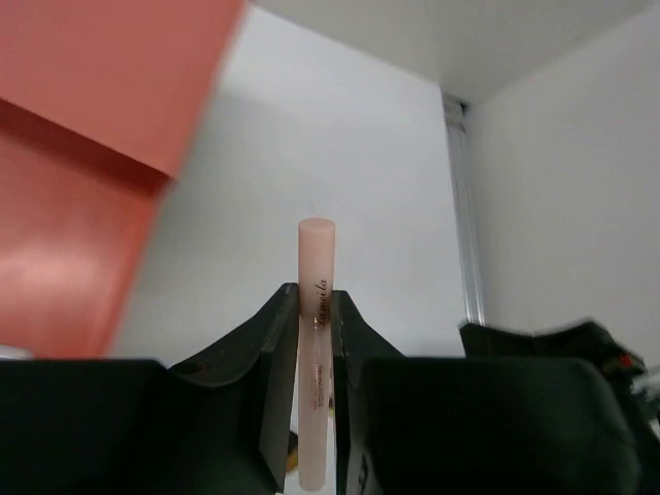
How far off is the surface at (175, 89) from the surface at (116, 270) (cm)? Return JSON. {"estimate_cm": 12.7}
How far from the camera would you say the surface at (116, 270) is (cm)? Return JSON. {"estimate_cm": 27.6}
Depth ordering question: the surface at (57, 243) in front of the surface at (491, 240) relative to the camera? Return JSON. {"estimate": true}
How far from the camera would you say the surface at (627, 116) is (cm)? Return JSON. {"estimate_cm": 59.6}
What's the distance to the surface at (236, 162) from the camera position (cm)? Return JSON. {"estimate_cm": 50.8}
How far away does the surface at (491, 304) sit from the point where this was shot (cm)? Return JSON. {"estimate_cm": 75.3}
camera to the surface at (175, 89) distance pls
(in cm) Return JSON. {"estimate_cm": 25.0}
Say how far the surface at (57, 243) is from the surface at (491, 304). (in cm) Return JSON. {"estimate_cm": 69.4}
